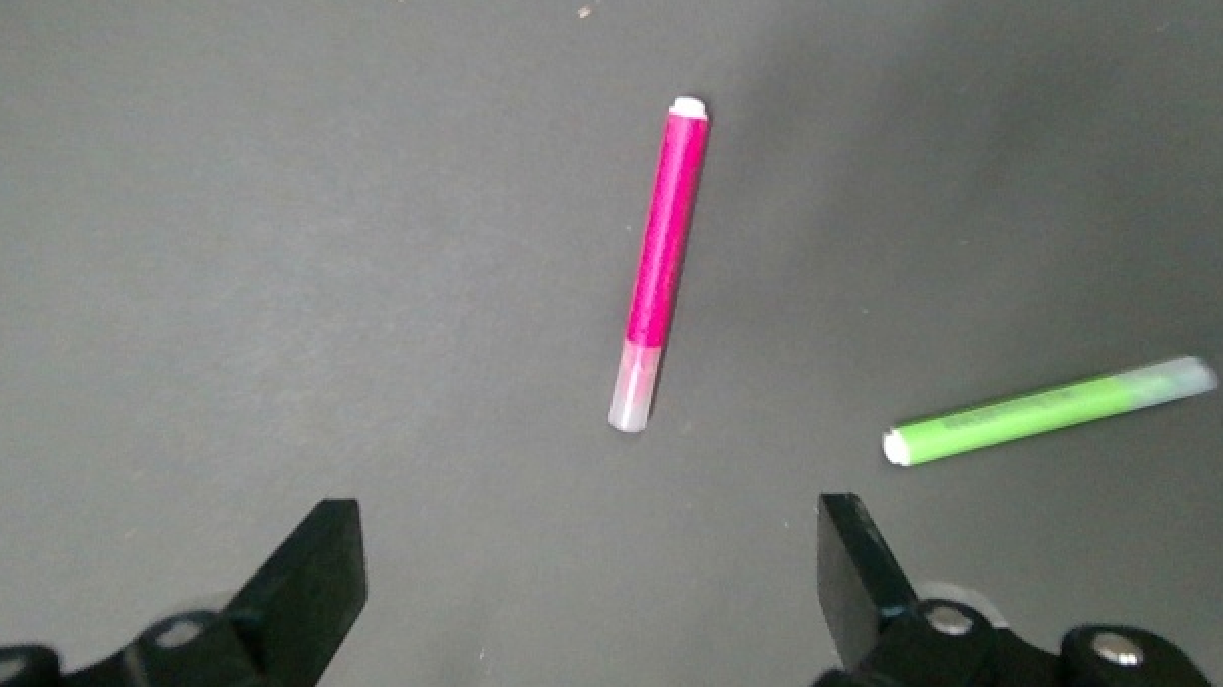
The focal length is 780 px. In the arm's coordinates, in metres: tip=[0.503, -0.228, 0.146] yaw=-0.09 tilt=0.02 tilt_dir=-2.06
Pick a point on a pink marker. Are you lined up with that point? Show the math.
Pink marker: at (687, 115)
Where the gripper would land: (621, 366)
Offset right in the image ≈ 0.028 m
Offset up in the image ≈ 0.100 m
Image right, in the arm's axes = (cos(yaw), sin(yaw)) = (cos(-0.09), sin(-0.09)) = (0.996, -0.090)
Image up, in the arm's axes = (-sin(yaw), cos(yaw)) = (0.090, 0.996)
Move = offset right × image right + offset up × image up = 0.028 × (0.996, -0.090) + 0.100 × (0.090, 0.996) = (0.037, 0.097) m
Goal = tip + move = (0.503, -0.228) + (0.037, 0.097) = (0.540, -0.131) m
Distance to move = √(0.037² + 0.097²) = 0.104 m
Lined up (within 0.02 m)? 0.104 ≥ 0.02, so no
